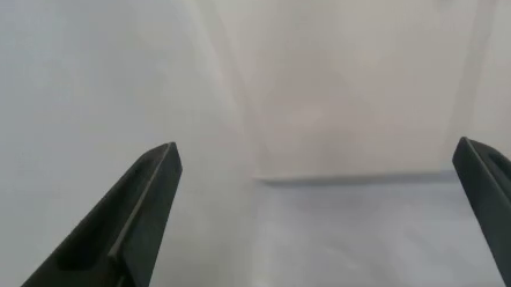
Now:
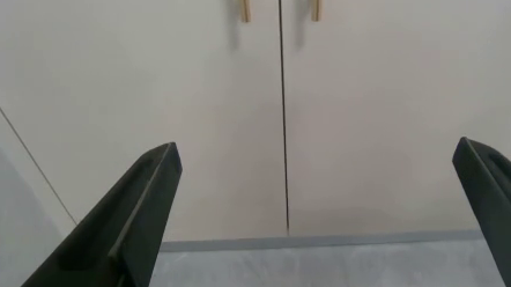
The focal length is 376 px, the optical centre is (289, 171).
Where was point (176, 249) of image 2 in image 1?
[337, 187]
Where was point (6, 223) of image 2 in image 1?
[233, 166]
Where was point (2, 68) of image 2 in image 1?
[248, 42]
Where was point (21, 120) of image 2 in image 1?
[250, 83]
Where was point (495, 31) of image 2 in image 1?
out of view
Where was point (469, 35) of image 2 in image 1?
out of view
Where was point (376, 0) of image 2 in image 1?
out of view
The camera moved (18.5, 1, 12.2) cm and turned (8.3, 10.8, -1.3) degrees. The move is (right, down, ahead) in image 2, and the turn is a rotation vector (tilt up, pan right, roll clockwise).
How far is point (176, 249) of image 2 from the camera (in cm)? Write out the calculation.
In image 1: (337, 187)
Lens distortion: small
Without the rotation = (337, 187) rotated by (-8.3, -10.8, 1.3) degrees = (265, 242)
Shift in x = 265 - 176 = 89 px
Pixels from centre = 265 - 289 = -24 px
Depth = (focal length · move right - pixels from centre · move ahead) / shift = (376 · 18.5 - (-24) · 12.2) / 89 = (6956 - (-292.8)) / 89 = 7248.8 / 89 = 81.4 cm
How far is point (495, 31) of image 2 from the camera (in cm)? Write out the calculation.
In image 1: out of view, so can't triangulate
Estimated depth ≈ 46.4 cm
